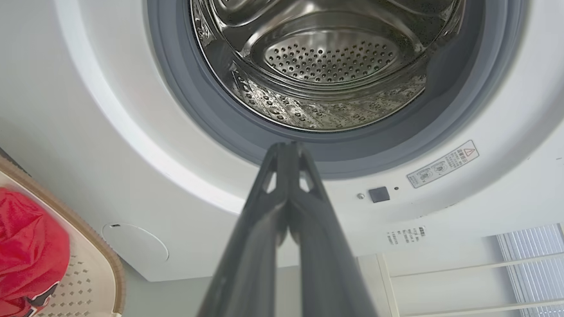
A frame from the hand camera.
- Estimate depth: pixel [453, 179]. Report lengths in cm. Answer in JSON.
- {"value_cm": 36.4}
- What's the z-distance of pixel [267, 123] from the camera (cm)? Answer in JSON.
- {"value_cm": 43.4}
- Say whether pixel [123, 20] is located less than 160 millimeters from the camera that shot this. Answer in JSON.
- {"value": false}
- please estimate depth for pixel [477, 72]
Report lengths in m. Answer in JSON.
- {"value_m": 0.282}
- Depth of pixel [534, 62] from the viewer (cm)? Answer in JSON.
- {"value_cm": 26.7}
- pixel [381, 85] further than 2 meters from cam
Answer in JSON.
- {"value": false}
